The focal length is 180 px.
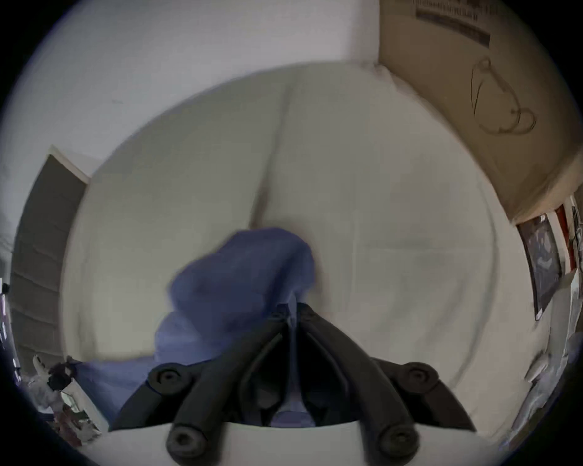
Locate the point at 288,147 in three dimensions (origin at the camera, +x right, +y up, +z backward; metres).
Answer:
(-0.003, 0.107, -0.206)

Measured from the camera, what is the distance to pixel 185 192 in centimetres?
21.1

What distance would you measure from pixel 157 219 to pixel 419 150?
1.231 feet

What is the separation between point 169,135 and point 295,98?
0.301 meters

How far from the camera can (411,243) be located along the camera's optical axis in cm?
13.9

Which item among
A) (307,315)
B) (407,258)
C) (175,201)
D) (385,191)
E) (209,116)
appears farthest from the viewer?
(209,116)

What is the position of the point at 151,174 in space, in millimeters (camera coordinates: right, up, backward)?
(-268, 112, -255)

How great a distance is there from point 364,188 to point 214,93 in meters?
0.502

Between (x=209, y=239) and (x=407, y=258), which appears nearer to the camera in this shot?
(x=407, y=258)

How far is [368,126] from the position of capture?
0.205 meters

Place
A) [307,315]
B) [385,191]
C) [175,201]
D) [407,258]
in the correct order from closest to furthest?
[307,315] < [407,258] < [385,191] < [175,201]

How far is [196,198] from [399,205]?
23.6 centimetres

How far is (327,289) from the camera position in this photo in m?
0.138

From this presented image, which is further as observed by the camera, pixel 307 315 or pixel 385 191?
pixel 385 191

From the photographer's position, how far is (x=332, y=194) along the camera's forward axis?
0.170 m

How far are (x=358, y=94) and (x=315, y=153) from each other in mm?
200

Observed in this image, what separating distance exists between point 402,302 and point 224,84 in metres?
0.659

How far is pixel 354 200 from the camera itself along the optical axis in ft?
0.539

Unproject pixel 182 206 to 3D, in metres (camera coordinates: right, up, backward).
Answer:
(-0.143, 0.035, -0.201)

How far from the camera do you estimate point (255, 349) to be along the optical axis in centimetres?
6.4

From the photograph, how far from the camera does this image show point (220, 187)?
0.199 metres

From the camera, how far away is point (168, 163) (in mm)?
253

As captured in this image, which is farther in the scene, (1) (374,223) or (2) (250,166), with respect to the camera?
(2) (250,166)
